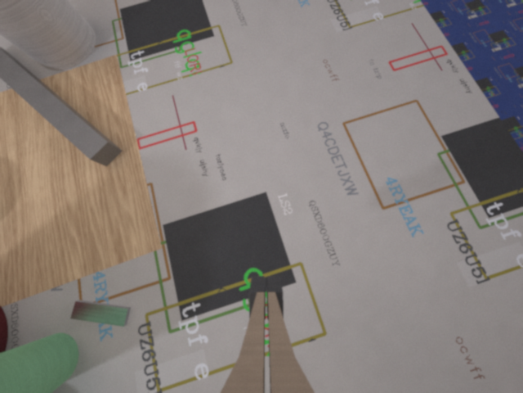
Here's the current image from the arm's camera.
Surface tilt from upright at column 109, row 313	90 degrees
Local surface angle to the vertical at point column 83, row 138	90 degrees
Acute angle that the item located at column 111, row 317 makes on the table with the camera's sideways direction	6 degrees
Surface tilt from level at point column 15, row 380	84 degrees
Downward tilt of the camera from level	78 degrees
